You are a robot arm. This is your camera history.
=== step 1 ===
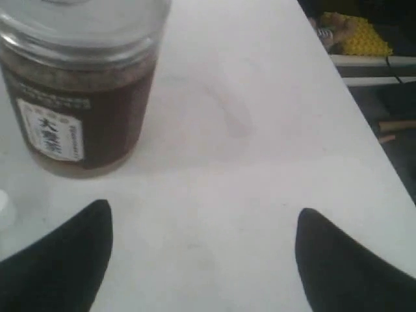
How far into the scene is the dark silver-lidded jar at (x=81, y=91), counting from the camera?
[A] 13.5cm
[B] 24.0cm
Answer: [A]
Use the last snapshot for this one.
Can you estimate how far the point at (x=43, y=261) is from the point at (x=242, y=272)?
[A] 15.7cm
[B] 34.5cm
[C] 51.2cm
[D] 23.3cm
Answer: [A]
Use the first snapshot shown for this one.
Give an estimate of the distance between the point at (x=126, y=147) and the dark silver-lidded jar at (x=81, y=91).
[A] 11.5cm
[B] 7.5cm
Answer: [B]
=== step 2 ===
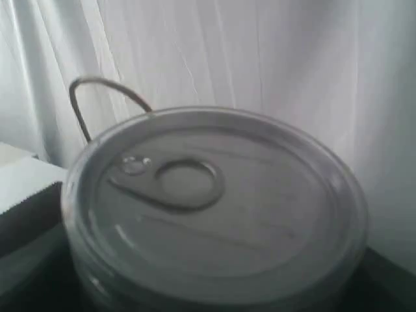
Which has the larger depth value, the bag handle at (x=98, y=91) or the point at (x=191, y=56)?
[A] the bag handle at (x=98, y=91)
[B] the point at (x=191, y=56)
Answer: [A]
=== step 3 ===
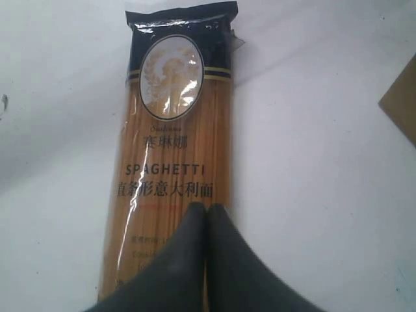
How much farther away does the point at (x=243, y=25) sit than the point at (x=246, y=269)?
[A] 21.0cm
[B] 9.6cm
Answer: [A]
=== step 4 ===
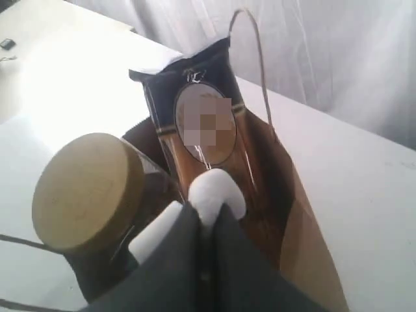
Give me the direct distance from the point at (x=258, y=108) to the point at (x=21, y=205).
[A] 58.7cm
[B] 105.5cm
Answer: [A]
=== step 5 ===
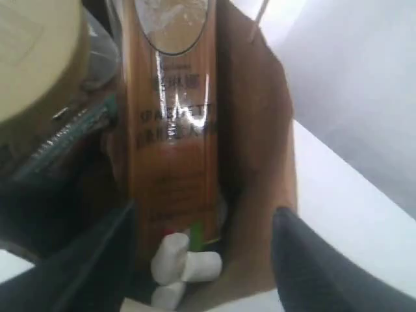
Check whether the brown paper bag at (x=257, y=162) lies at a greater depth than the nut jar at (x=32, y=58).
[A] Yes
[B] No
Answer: [A]
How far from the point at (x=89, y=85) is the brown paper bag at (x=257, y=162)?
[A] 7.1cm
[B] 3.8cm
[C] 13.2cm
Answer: [C]
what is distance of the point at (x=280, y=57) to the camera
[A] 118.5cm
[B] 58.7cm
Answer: [B]
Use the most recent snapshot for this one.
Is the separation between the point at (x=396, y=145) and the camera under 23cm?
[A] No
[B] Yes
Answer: [A]
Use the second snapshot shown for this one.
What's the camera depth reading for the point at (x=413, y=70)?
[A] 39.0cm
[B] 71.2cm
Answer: [A]
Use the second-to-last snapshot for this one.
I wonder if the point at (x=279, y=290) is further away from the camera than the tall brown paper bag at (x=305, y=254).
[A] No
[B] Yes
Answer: [A]
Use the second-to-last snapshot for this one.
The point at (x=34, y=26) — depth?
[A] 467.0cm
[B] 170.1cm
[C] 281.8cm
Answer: [B]
